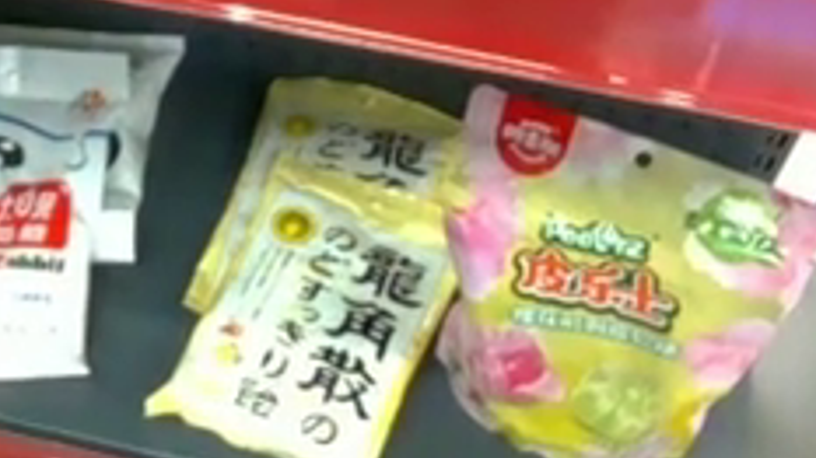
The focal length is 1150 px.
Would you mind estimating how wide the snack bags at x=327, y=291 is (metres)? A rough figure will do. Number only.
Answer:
0.12
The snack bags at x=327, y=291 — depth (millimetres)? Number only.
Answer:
670
